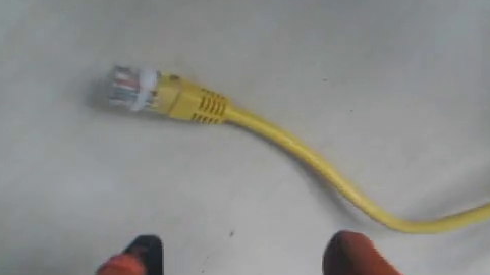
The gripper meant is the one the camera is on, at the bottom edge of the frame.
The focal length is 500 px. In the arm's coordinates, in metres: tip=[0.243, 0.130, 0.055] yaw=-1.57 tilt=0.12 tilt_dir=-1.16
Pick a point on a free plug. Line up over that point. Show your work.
Free plug: pixel (134, 91)
Spot straight below the gripper: (229, 171)
Error right in the picture ~ -0.030 m
Error up in the picture ~ 0.035 m
Picture right, in the arm's axes = (cos(yaw), sin(yaw)) = (cos(-1.57), sin(-1.57)) = (0.001, -1.000)
Picture up, in the arm's axes = (-sin(yaw), cos(yaw)) = (1.000, 0.001)
Move = error right * picture right + error up * picture up = -0.030 * (0.001, -1.000) + 0.035 * (1.000, 0.001) = (0.035, 0.030) m
Target = tip + move = (0.243, 0.130) + (0.035, 0.030) = (0.278, 0.160) m
Length of the move = sqrt(0.035**2 + 0.030**2) = 0.046 m
Lined up already (within 0.02 m)? 0.046 >= 0.02, so no
